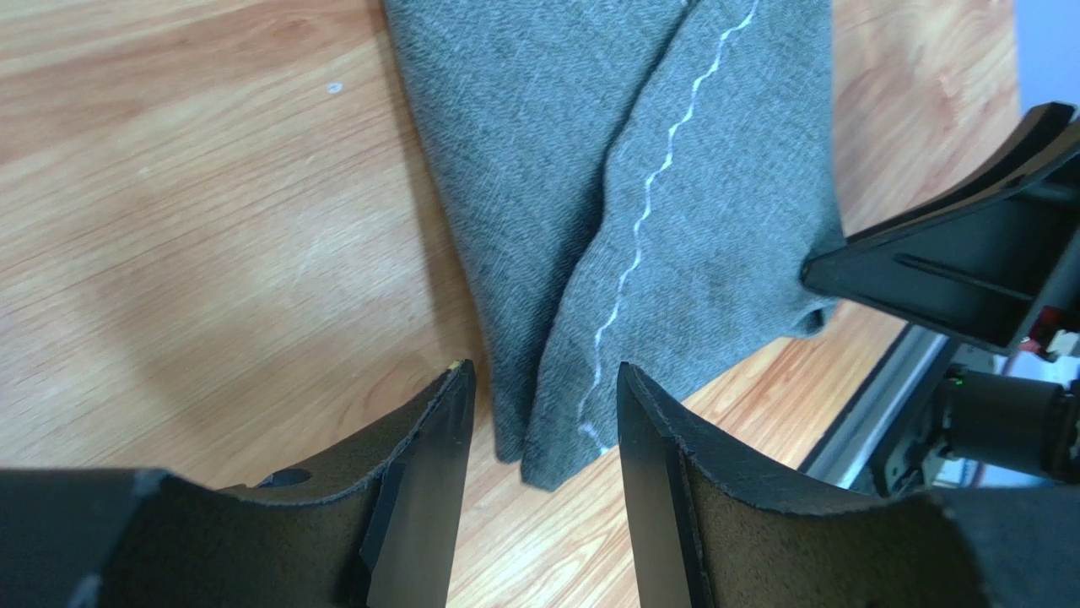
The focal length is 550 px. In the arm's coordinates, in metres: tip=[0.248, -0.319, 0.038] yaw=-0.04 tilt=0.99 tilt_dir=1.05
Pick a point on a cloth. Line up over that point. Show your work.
Cloth: pixel (624, 116)
Where the gripper would land: (511, 370)
Gap right in the image ≈ 0.047 m
Gap up in the image ≈ 0.083 m
Image right, in the arm's axes = (cos(yaw), sin(yaw)) = (cos(-0.04), sin(-0.04)) = (0.999, -0.040)
Image up, in the arm's axes = (-sin(yaw), cos(yaw)) = (0.040, 0.999)
Move = gap right · image right + gap up · image up = 0.047 · (0.999, -0.040) + 0.083 · (0.040, 0.999) = (0.050, 0.081) m
Target = tip + move = (0.248, -0.319) + (0.050, 0.081) = (0.298, -0.238) m
Length of the move = √(0.050² + 0.081²) = 0.095 m
Lined up before the move (within 0.02 m)? 0.095 ≥ 0.02, so no
